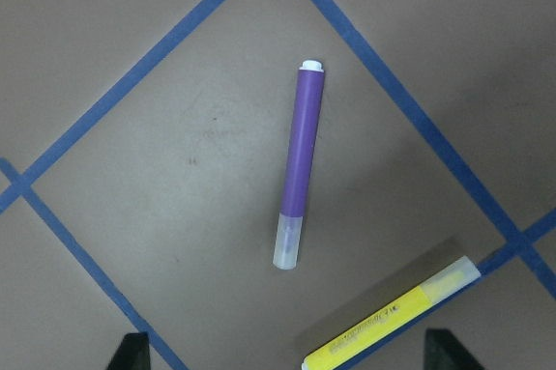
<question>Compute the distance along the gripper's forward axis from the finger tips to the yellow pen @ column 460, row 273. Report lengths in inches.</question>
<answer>4.8</answer>
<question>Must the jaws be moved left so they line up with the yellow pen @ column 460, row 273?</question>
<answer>No</answer>
